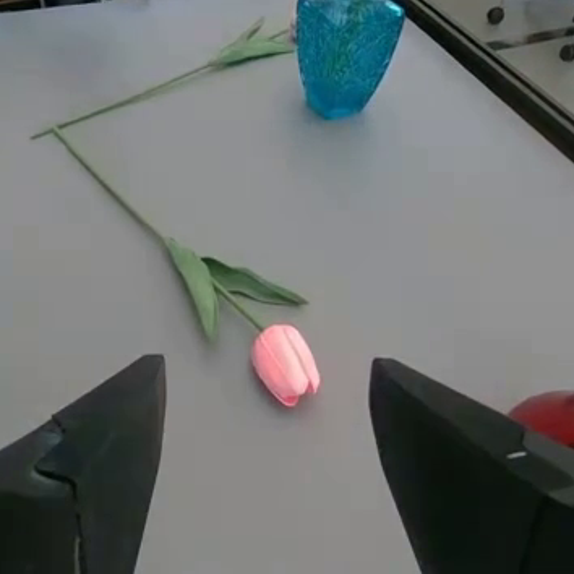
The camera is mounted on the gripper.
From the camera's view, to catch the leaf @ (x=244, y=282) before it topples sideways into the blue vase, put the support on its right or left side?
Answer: Right
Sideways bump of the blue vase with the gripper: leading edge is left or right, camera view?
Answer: Right
